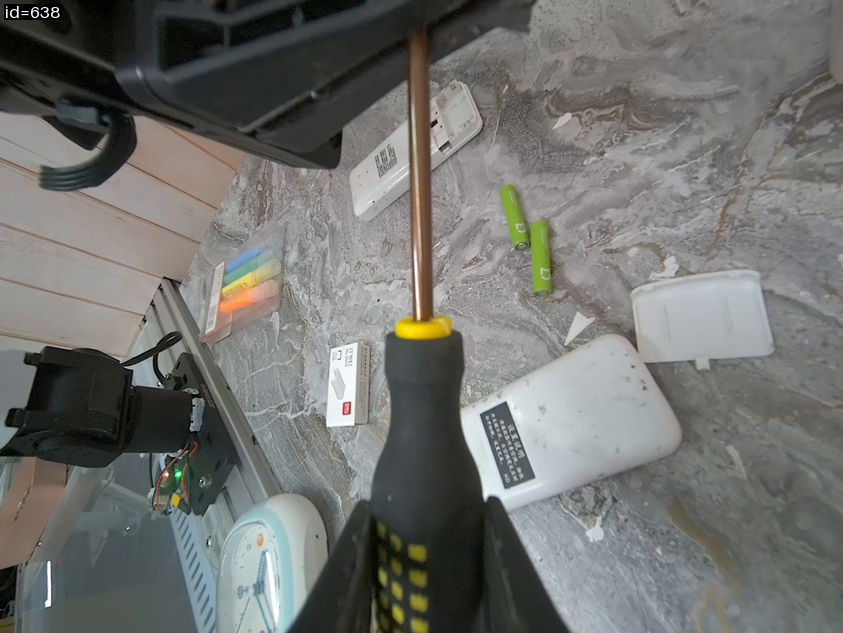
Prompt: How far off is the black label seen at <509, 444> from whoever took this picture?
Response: 18.5 cm

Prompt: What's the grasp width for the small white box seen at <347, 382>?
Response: 3.3 cm

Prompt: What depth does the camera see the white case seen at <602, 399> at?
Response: 16.6 cm

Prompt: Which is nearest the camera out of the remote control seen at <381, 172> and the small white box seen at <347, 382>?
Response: The small white box

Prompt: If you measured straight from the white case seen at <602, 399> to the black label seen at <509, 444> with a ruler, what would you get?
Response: 5.0 cm

